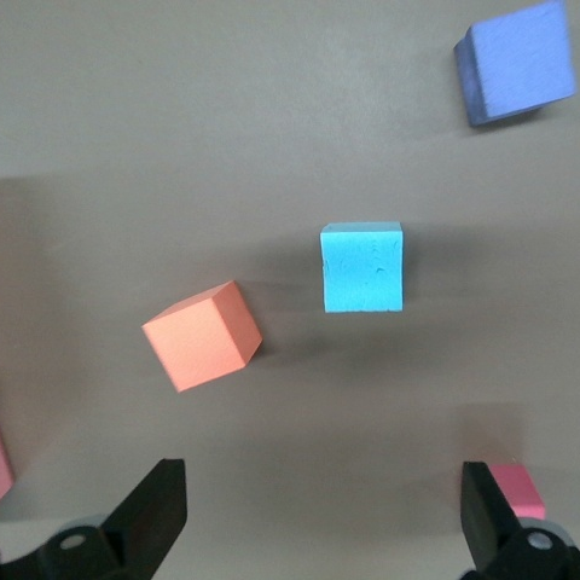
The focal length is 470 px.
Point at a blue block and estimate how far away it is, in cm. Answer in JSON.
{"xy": [360, 253], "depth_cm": 33.5}
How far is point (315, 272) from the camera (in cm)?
40.1
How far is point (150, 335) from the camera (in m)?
0.353
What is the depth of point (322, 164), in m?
0.377
